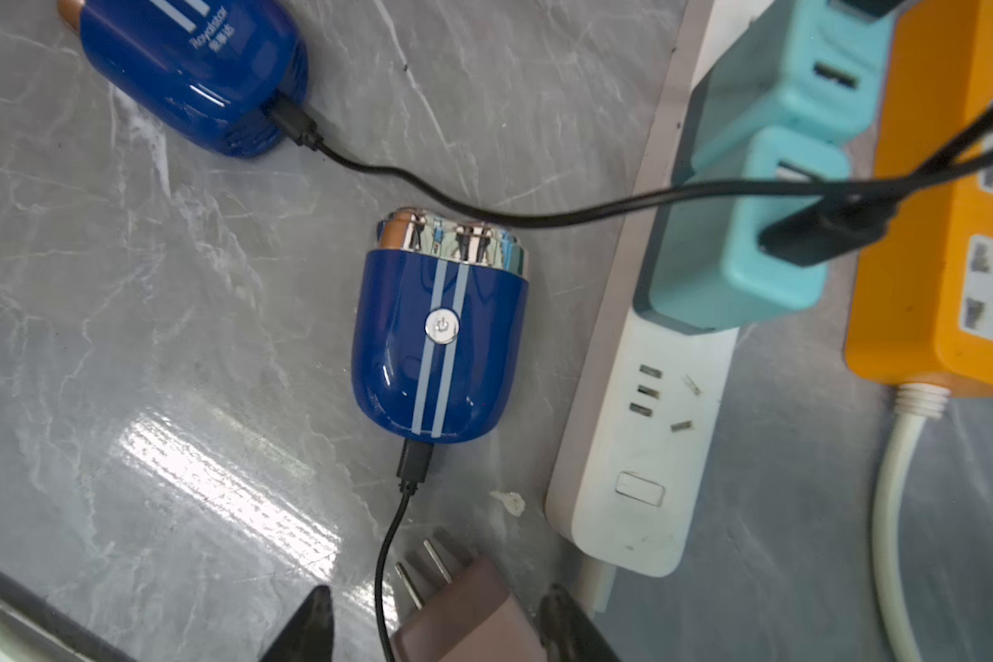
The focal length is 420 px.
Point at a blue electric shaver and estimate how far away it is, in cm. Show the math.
Position in the image: (442, 280)
Endpoints: (357, 315), (518, 341)
Size in pixels = sqrt((518 - 357)^2 + (341 - 315)^2) = 163 px
True size ≈ 5.3 cm
Distance from the camera = focal length * true size / size in pixels = 420 * 5.3 / 163 = 13.7 cm
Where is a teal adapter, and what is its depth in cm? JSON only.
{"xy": [798, 76], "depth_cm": 10.2}
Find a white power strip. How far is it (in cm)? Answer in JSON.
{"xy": [651, 385], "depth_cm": 14.4}
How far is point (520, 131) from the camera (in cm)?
17.1
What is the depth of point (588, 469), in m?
0.14
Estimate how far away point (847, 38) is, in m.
0.10
